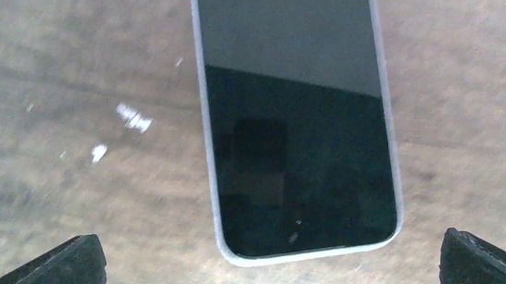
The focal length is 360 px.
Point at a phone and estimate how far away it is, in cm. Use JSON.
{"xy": [301, 154], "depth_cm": 13.9}
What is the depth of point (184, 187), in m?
0.146
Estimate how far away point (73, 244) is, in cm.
8.3
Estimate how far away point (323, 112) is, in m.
0.140
